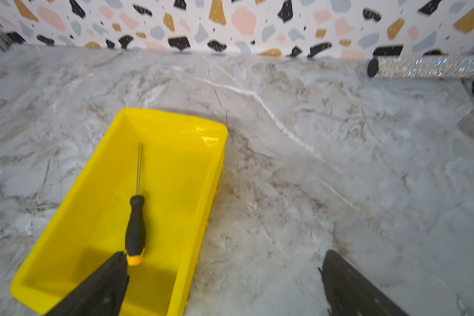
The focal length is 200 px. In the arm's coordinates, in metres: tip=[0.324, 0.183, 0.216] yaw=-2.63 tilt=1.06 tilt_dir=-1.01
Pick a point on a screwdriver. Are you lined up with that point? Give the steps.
Screwdriver: at (137, 227)
Spot straight below the gripper: (235, 280)
Gap right in the picture ≈ -0.132 m
Gap up in the picture ≈ 0.057 m
Picture right, in the arm's axes = (cos(yaw), sin(yaw)) = (cos(-2.63), sin(-2.63)) = (-0.872, -0.490)
Picture up, in the arm's axes = (-sin(yaw), cos(yaw)) = (0.490, -0.872)
Move = gap right · picture right + gap up · picture up = -0.132 · (-0.872, -0.490) + 0.057 · (0.490, -0.872) = (0.143, 0.015) m
New position = tip + move = (0.324, 0.183) + (0.143, 0.015) = (0.467, 0.198) m
Length of the move = √(0.143² + 0.015²) = 0.144 m
Lined up (within 0.02 m)? 0.144 ≥ 0.02, so no
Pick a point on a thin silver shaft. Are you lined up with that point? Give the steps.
Thin silver shaft: at (141, 143)
Spot straight below the gripper: (235, 280)
Gap right in the picture ≈ -0.162 m
Gap up in the picture ≈ 0.195 m
Picture right, in the arm's axes = (cos(yaw), sin(yaw)) = (cos(-2.63), sin(-2.63)) = (-0.872, -0.490)
Picture up, in the arm's axes = (-sin(yaw), cos(yaw)) = (0.490, -0.872)
Move = gap right · picture right + gap up · picture up = -0.162 · (-0.872, -0.490) + 0.195 · (0.490, -0.872) = (0.237, -0.091) m
New position = tip + move = (0.324, 0.183) + (0.237, -0.091) = (0.561, 0.092) m
Length of the move = √(0.237² + (-0.091)²) = 0.254 m
Lined up (within 0.02 m)? 0.254 ≥ 0.02, so no
